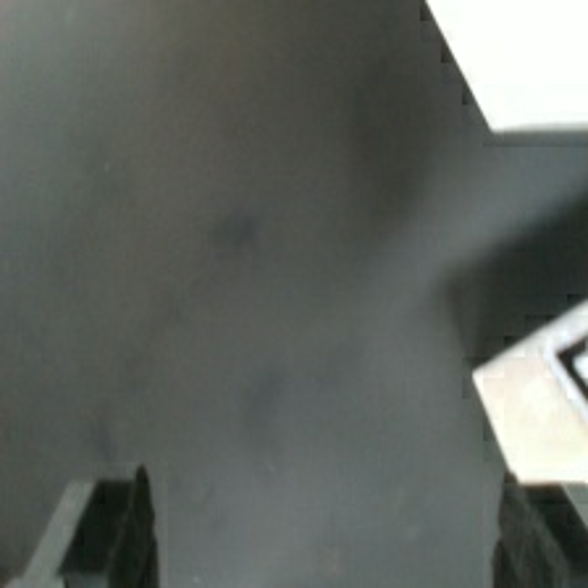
- I want to know how far the surface at (371, 444) is from the camera. Give it in metres.
- ~0.138m
- What's the distance to the surface at (276, 465) from the camera position, in metres?
- ~0.141m
- Under 0.2m from the camera, the surface at (549, 229)? Yes or no?
- yes
- how far between the surface at (371, 444) and the surface at (468, 421)
Give it in metres.
- ~0.031m
- How far does the surface at (400, 87) lie from the point of view of this shot, in metres?
- ~0.114m
- is the surface at (206, 171) closer than 0.27m to the camera
Yes or no?
- yes
